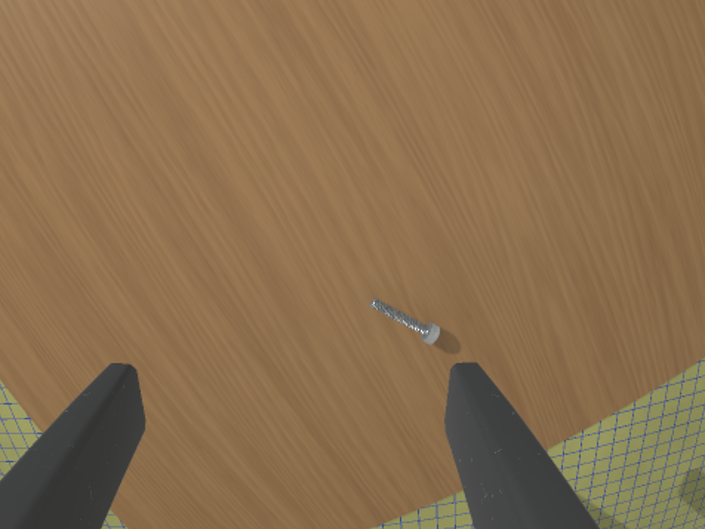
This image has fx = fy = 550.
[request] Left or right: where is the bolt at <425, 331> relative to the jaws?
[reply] Right
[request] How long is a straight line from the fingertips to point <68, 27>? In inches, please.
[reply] 6.1 in
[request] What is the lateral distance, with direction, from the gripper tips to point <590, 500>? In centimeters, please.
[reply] Right: 14.4 cm
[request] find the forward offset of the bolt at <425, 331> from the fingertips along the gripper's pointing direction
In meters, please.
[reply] 0.089 m
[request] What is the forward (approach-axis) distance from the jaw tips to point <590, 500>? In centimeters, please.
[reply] 9.3 cm
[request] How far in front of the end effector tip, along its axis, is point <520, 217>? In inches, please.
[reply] 3.7 in
